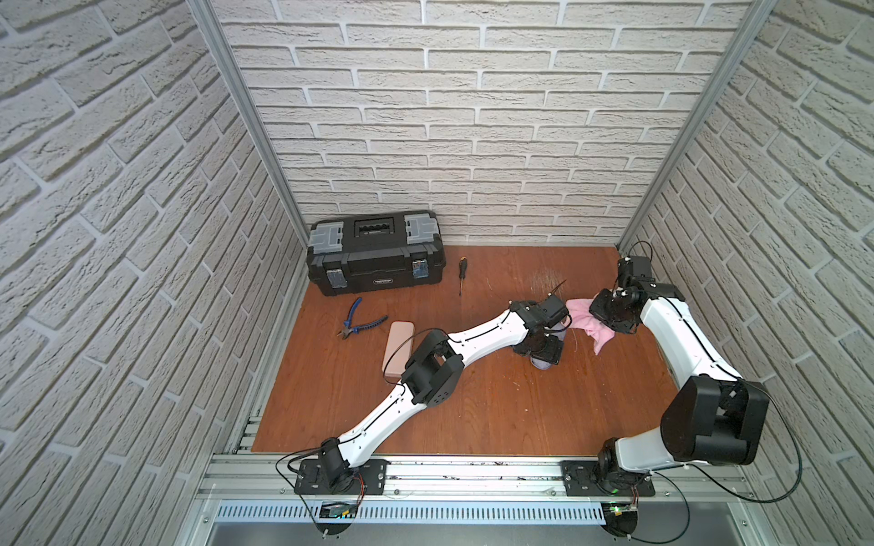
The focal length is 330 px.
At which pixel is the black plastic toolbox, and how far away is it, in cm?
(402, 250), 97.4 cm
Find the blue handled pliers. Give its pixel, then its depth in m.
(348, 329), 0.984 m
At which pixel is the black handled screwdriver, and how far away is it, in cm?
(462, 267), 114.2 cm
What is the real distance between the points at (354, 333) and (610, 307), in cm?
69.9
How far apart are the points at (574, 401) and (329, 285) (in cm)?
77.3
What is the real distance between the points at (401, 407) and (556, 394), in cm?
46.6
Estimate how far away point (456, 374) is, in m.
0.575
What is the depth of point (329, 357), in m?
0.948
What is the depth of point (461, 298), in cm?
108.0
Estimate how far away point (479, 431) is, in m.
0.826
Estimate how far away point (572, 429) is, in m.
0.831
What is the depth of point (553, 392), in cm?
89.2
